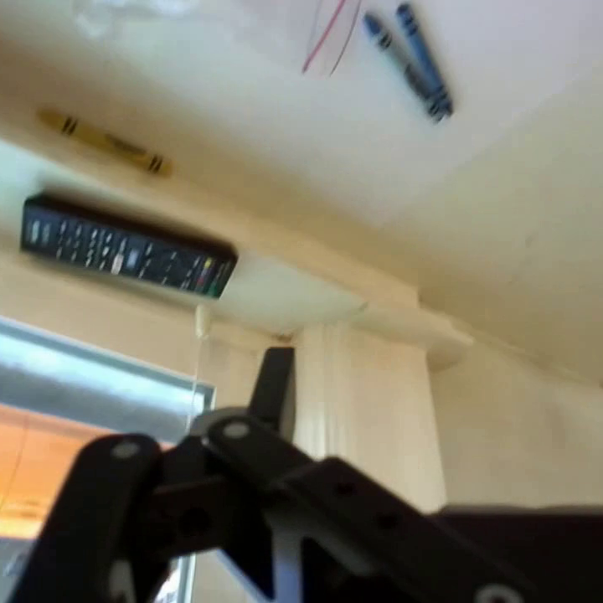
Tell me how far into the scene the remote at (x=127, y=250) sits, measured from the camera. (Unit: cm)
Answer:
Close to 39.9 centimeters.
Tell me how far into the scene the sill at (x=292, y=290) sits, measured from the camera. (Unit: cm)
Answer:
Close to 46.2 centimeters.
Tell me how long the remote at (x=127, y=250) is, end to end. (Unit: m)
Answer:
I make the remote at (x=127, y=250) about 0.133 meters.
